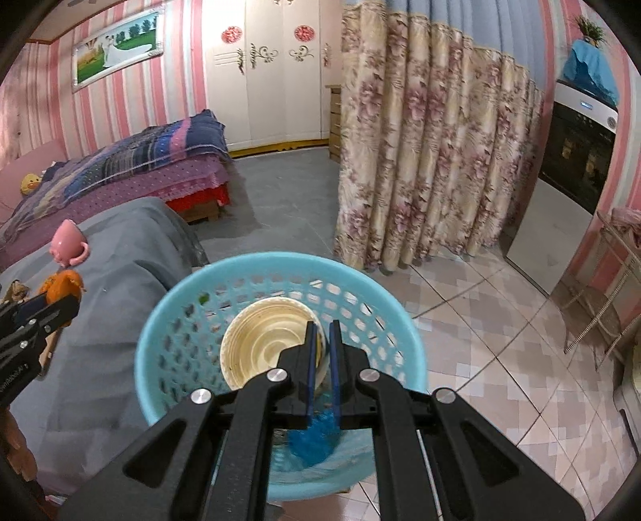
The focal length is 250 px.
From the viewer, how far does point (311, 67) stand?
79.92 inches

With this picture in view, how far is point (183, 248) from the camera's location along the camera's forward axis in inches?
18.17

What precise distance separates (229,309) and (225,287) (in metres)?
0.032

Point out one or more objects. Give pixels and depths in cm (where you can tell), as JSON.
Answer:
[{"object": "cream paper cup", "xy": [265, 341], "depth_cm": 13.7}, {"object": "blue basket", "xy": [168, 329], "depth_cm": 20.6}, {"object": "orange peel", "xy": [64, 285]}]

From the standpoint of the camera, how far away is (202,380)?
25.3 cm

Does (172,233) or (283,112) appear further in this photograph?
(283,112)

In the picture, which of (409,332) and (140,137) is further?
(140,137)

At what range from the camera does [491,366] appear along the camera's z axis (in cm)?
64.9

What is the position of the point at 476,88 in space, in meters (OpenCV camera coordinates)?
(0.554, -0.622, 0.579)

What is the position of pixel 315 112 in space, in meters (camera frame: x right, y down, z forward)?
(-0.057, -1.674, 2.390)

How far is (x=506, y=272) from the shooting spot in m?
1.011

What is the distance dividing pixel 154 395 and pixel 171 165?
121.7cm

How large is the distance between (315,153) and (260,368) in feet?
8.442

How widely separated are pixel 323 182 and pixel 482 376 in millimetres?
1606

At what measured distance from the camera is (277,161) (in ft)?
7.226

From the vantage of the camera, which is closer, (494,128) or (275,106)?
(494,128)

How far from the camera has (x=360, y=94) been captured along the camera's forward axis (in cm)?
52.8

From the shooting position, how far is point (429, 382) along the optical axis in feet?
2.098
